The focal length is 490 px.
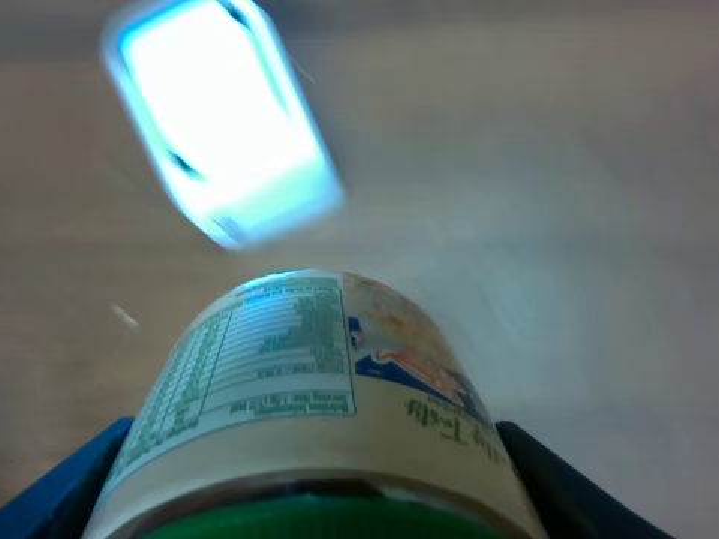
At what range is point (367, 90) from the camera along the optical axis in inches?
13.24

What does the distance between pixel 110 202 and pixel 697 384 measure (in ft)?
1.291

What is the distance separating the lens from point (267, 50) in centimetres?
26.5

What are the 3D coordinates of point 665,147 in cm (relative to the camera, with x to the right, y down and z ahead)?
(18.4, -7.3, 30.1)

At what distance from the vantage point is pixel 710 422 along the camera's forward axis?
0.879 ft

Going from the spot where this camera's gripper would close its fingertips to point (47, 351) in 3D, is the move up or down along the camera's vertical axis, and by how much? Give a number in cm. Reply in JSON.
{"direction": "down", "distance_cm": 2.4}

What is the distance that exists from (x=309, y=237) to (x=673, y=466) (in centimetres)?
24.3

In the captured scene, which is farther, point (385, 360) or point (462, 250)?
point (462, 250)

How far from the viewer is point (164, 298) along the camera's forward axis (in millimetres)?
328

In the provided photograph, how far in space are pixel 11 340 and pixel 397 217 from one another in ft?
0.964

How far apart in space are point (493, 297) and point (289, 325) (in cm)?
23.2

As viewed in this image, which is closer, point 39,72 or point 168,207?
point 168,207

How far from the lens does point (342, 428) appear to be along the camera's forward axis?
0.064 metres

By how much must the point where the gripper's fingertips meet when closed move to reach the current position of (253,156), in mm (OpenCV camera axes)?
(-53, -97, 171)

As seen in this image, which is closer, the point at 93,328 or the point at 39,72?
the point at 93,328

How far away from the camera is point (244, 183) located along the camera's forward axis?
0.883ft

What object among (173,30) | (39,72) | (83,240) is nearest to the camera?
(173,30)

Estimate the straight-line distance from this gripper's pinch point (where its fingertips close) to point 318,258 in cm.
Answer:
22.8

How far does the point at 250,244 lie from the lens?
0.327 metres

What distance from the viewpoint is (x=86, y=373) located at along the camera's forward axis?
0.325 metres

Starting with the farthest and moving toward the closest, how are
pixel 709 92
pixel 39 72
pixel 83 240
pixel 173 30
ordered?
pixel 39 72
pixel 83 240
pixel 709 92
pixel 173 30

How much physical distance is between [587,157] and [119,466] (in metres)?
0.311

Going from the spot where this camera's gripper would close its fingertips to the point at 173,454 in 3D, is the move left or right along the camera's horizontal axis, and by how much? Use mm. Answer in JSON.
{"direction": "left", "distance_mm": 19}

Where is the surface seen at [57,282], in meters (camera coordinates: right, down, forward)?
(-0.223, 0.009, 0.343)

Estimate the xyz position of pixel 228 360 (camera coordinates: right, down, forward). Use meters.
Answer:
(-0.022, 0.015, 0.079)

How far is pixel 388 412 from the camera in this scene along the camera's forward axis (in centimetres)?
6.8
